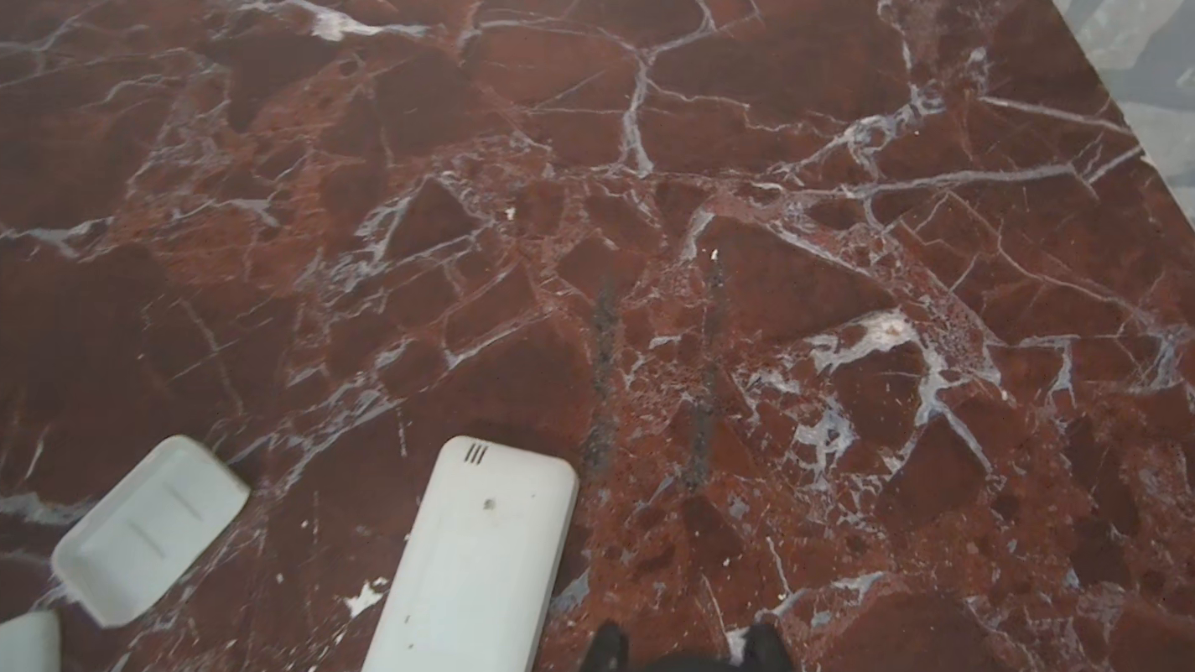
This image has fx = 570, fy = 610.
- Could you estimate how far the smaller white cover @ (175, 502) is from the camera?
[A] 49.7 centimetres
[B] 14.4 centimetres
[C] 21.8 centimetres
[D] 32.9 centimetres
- [C]
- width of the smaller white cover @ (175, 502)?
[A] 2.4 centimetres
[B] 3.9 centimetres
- [B]
